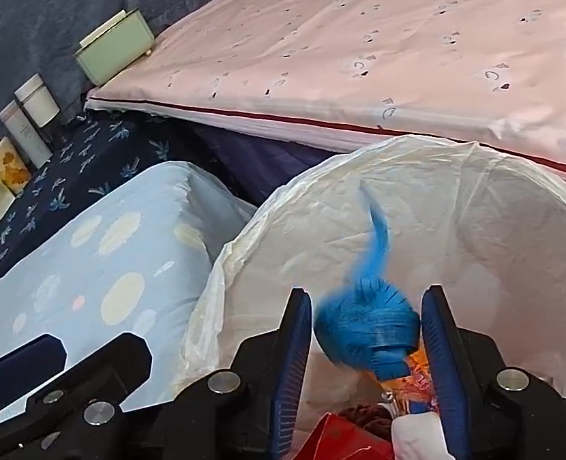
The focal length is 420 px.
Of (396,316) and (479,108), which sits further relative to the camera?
(479,108)

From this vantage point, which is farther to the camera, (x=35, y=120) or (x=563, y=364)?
(x=35, y=120)

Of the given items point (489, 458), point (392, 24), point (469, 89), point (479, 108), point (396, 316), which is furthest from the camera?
point (392, 24)

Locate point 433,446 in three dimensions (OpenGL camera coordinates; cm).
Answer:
(10.3, -16.3, -27.0)

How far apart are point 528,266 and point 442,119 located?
11.8 cm

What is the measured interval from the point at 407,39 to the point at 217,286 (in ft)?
0.916

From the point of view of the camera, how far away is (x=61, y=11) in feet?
2.909

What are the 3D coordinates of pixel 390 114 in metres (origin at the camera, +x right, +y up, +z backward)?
(0.072, 0.079, -0.275)

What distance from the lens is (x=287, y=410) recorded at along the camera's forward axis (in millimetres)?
82

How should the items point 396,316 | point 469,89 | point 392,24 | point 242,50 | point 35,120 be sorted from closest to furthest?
point 396,316 → point 469,89 → point 392,24 → point 242,50 → point 35,120

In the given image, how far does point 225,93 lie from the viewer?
0.441m

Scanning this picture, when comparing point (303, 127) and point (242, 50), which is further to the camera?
point (242, 50)

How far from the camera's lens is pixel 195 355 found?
0.762ft

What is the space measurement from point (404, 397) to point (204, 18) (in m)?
0.923

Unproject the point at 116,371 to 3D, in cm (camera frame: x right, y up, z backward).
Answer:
(-5.8, -4.7, -12.9)

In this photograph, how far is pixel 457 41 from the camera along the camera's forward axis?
31.6 cm

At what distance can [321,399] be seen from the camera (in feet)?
1.088

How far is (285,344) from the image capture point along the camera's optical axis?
9.7cm

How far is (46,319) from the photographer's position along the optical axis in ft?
1.276

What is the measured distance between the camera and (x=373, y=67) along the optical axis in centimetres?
33.4

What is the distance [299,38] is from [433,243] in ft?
1.056

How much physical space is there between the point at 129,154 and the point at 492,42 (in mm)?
722

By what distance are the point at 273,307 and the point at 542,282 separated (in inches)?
7.49
